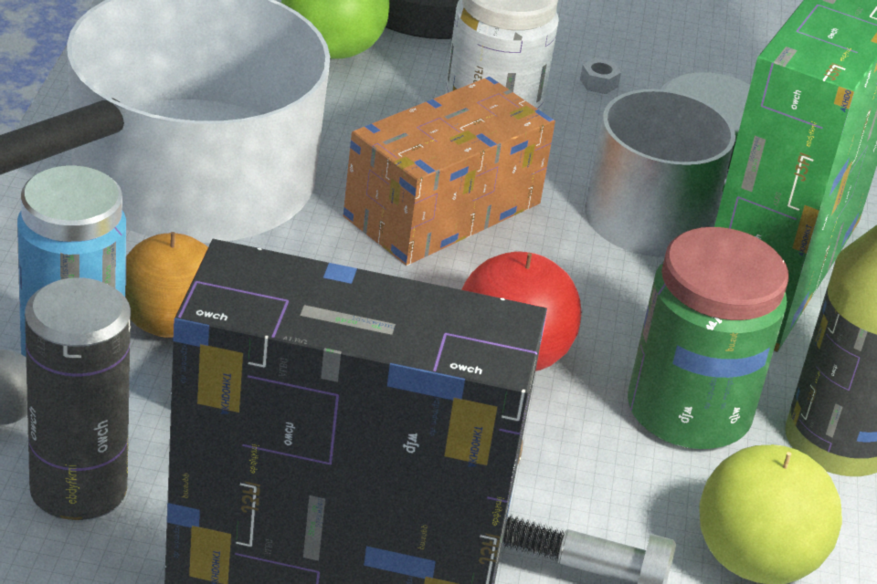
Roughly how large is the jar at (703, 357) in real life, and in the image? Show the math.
Real span ≈ 13.2 cm
Edges: (681, 446), (735, 230)
Span in the image = √((735 − 681)² + (446 − 230)²) = 223 px
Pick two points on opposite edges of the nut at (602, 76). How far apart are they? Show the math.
Real span ≈ 2.9 cm
Edges: (581, 72), (618, 79)
Span in the image = √((618 − 581)² + (79 − 72)²) = 38 px
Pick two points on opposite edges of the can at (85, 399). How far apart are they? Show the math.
Real span ≈ 5.2 cm
Edges: (27, 399), (128, 399)
Span in the image = 128 − 27 = 101 px
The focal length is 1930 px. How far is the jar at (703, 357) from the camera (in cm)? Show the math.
Depth = focal length × real span ÷ span in the image = 1930 × 13.2 ÷ 223 = 114.2 cm
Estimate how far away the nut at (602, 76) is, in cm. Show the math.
Depth = focal length × real span ÷ span in the image = 1930 × 2.9 ÷ 38 = 147.3 cm
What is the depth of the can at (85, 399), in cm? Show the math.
Depth = focal length × real span ÷ span in the image = 1930 × 5.2 ÷ 101 = 99.4 cm
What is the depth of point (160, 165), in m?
1.215
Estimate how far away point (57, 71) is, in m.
1.390
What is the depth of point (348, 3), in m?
1.396
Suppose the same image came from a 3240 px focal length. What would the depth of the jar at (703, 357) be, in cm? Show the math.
Depth = focal length × real span ÷ span in the image = 3240 × 13.2 ÷ 223 = 191.8 cm
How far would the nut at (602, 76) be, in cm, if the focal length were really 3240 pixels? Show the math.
Depth = focal length × real span ÷ span in the image = 3240 × 2.9 ÷ 38 = 247.3 cm
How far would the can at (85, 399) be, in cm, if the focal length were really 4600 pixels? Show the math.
Depth = focal length × real span ÷ span in the image = 4600 × 5.2 ÷ 101 = 236.8 cm
